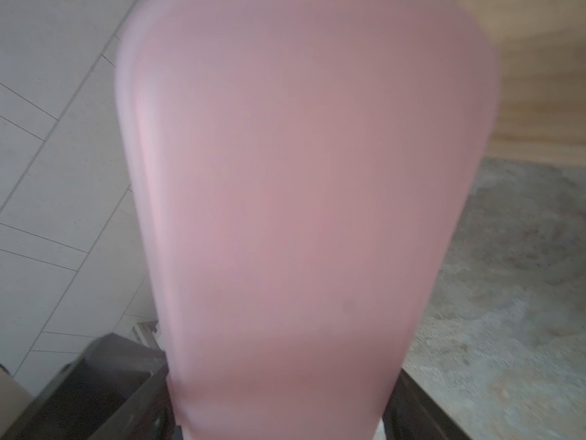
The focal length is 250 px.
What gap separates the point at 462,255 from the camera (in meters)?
0.302

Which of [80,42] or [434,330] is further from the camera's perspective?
[80,42]

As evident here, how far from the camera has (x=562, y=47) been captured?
0.132m

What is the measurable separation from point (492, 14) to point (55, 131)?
560mm

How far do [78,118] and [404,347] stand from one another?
55.5 cm

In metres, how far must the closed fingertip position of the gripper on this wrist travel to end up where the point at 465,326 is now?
0.269

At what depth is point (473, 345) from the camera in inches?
10.41

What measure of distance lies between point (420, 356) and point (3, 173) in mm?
633

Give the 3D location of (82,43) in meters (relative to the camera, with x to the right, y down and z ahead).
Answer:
(-0.338, -0.264, 0.386)

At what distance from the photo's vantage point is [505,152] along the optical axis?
0.127 m

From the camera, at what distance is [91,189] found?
1.458 feet

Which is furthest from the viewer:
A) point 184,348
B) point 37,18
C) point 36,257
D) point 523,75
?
point 36,257

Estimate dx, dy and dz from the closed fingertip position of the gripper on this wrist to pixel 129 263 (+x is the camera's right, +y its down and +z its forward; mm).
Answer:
(-363, 37, 436)

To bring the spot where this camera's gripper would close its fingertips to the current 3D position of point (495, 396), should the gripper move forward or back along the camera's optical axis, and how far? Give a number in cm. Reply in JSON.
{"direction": "forward", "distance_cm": 14.9}

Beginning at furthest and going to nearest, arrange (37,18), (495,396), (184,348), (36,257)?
(36,257), (37,18), (495,396), (184,348)

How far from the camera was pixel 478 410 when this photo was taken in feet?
0.799

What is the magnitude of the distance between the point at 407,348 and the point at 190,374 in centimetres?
6.4

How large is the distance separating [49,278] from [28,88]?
0.302m

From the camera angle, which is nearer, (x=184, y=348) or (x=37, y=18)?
(x=184, y=348)

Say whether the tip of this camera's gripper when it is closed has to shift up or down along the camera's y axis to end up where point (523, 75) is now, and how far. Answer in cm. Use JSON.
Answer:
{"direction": "up", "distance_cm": 12.3}

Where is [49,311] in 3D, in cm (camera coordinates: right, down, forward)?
(-47.5, 16.5, 44.6)

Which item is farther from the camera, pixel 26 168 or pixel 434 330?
pixel 26 168

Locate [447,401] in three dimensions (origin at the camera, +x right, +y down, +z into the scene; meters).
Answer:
(0.158, 0.174, 0.257)

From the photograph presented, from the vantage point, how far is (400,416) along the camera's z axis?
80 mm

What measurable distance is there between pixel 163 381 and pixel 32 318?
590 millimetres

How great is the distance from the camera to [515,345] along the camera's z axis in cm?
25.0

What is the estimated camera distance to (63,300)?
458mm
